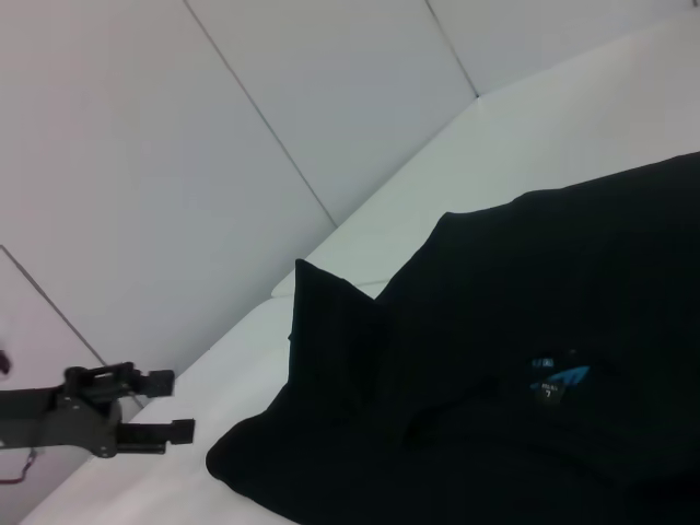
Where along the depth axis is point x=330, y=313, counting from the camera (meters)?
approximately 0.522 m
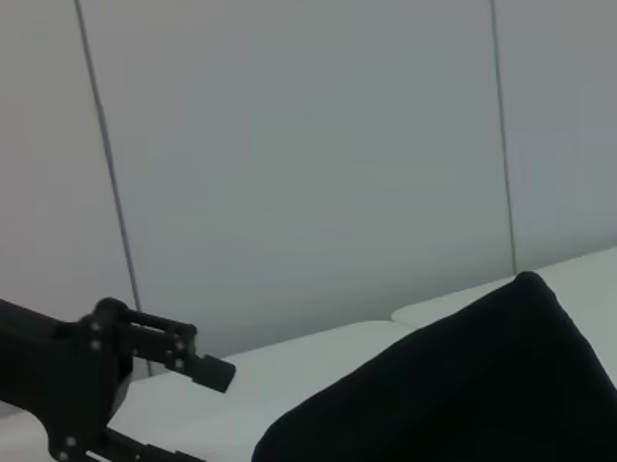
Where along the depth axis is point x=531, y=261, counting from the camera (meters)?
approximately 1.012 m
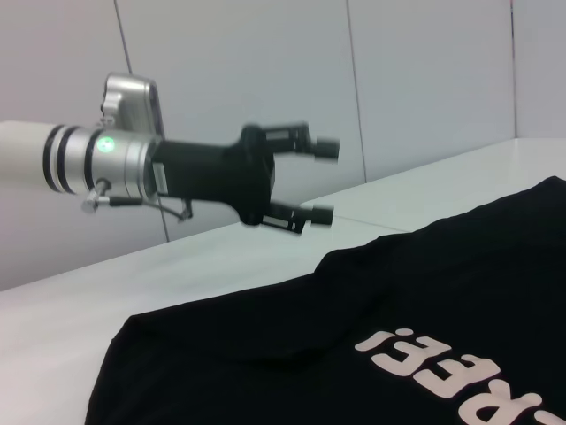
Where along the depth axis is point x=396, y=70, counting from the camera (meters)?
approximately 1.012 m
